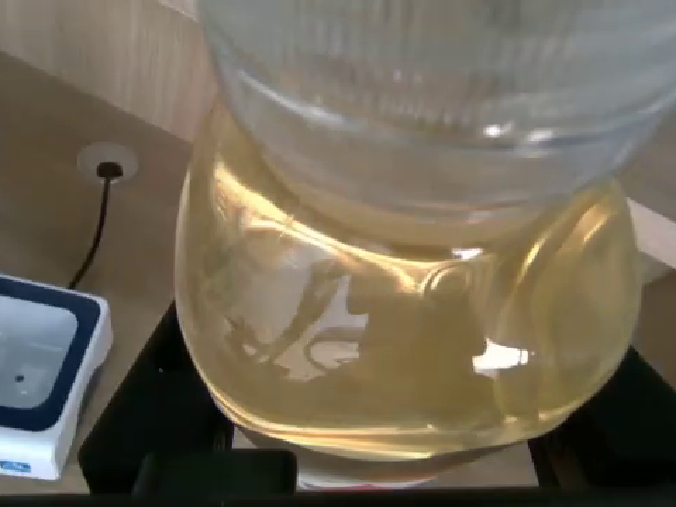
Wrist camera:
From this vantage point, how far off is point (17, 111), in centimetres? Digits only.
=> 46.2
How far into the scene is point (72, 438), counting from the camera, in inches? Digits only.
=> 11.2
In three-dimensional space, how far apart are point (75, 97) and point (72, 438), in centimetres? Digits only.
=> 39.1
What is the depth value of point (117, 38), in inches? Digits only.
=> 18.3
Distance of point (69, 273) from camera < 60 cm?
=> yes
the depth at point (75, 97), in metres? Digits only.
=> 0.504
